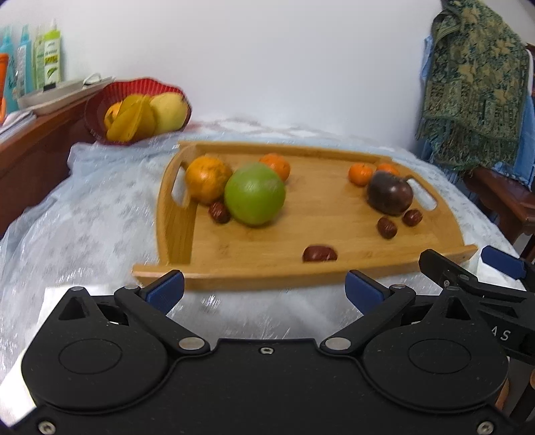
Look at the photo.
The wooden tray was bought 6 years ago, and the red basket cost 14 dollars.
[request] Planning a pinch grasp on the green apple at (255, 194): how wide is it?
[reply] Approximately 5.6 centimeters
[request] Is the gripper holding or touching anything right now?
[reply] No, the gripper doesn't appear to be holding anything.
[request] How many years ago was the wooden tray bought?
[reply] The wooden tray was bought 6 years ago.
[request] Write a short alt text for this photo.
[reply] Fruit on a wooden tray seen past a black gripper
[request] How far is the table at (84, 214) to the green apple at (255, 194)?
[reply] Approximately 22.2 centimeters
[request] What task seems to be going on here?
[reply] Probably picking up or sorting fruit
